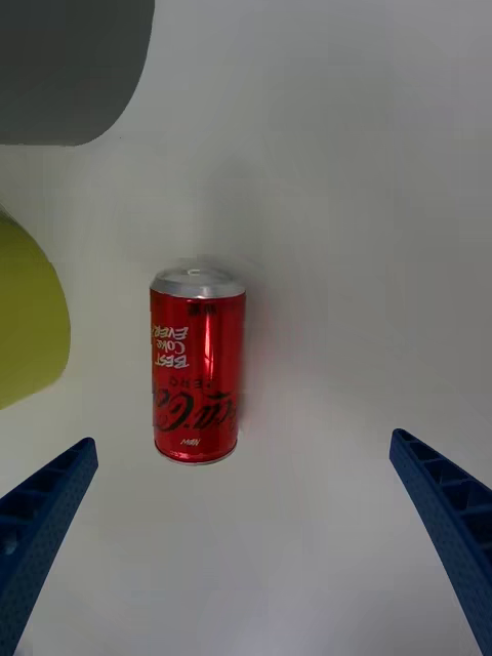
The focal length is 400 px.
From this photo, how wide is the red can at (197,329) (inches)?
1.9
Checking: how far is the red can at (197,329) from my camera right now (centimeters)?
20.1
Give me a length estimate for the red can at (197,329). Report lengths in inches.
4.5
